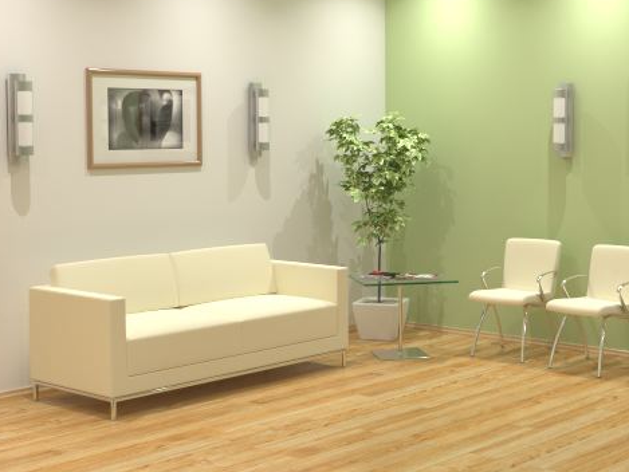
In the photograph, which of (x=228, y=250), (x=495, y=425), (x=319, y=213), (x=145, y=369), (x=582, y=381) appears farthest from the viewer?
(x=319, y=213)

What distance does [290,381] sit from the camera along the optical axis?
27.7 feet

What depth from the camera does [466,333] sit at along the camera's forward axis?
10.1 m

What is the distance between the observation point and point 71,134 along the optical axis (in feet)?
27.4

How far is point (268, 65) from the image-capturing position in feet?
31.4

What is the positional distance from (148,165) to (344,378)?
82.2 inches

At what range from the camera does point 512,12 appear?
9.52 meters

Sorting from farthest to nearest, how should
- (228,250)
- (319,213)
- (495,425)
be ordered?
(319,213)
(228,250)
(495,425)

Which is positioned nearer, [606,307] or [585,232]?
[606,307]

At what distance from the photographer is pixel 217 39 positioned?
919 centimetres

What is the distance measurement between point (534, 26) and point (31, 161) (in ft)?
13.1

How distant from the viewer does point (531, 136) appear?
9485 mm

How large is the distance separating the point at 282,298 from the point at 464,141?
226 cm

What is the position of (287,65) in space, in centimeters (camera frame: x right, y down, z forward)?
(-21, -139, 971)

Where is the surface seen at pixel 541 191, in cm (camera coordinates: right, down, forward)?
(182, -36, 946)

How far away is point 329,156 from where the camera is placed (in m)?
10.1

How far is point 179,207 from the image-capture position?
9.03m

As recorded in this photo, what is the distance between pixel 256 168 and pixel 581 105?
8.57ft

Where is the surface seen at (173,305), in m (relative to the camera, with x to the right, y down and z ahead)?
(-0.97, 0.48, 8.52)

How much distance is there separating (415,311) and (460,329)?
1.73ft

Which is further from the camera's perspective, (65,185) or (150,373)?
(65,185)

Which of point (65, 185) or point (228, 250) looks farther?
point (228, 250)

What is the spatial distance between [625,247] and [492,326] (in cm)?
159
